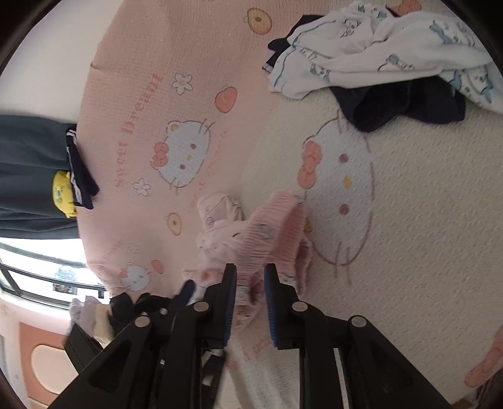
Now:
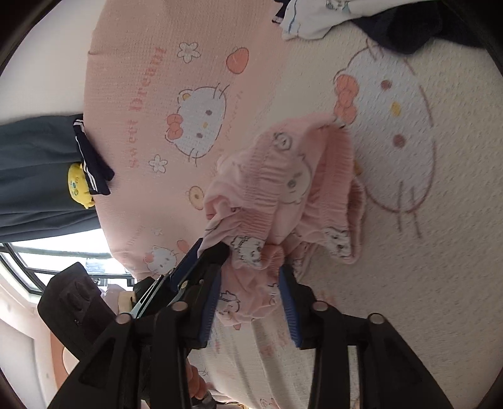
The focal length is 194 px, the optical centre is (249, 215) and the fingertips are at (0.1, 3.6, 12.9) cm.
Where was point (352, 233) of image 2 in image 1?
[299, 278]
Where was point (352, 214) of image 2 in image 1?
[300, 263]
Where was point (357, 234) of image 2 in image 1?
[303, 278]
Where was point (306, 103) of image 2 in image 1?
[278, 160]
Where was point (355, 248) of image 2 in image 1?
[301, 288]
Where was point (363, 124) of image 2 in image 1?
[319, 190]
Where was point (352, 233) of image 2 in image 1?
[299, 277]
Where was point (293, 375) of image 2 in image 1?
[256, 386]
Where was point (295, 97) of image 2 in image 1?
[270, 151]
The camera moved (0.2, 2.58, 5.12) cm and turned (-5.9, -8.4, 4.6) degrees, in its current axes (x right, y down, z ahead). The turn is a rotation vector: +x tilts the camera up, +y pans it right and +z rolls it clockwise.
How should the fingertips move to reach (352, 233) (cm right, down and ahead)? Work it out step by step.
Same point in image 1: (299, 278)
Lens distortion: too large to triangulate
Estimated depth ≈ 14.1 cm
Right of the camera ≈ 8.4 cm
Down from the camera ≈ 1.5 cm
Offset = (right, down, depth) − fingertips = (8.4, 1.5, 14.1) − (0.1, 3.6, 12.9) = (8.3, -2.1, 1.2) cm
Between the fingers? no
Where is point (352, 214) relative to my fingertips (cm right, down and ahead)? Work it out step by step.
Same point in image 1: (300, 263)
Lens distortion: too large to triangulate
Estimated depth ≈ 13.8 cm
Right of the camera ≈ 8.2 cm
Down from the camera ≈ -0.1 cm
Offset = (right, down, depth) − fingertips = (8.2, -0.1, 13.8) − (0.1, 3.6, 12.9) = (8.1, -3.7, 0.9) cm
Between the fingers? no
